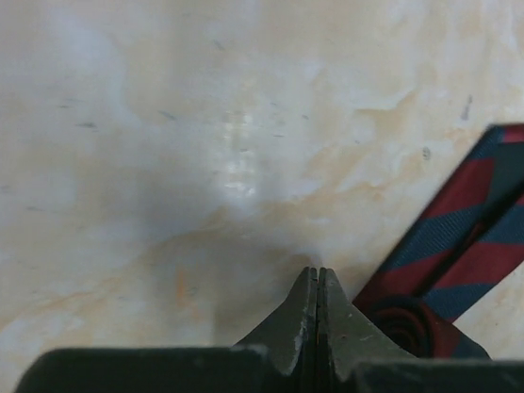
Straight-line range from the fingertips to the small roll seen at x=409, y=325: 1.9 inches.
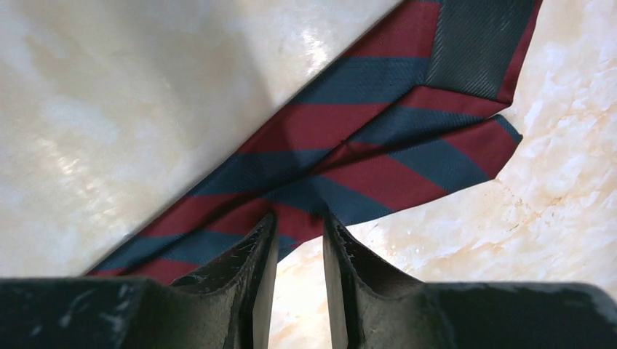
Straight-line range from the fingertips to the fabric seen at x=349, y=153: 1.5 inches.
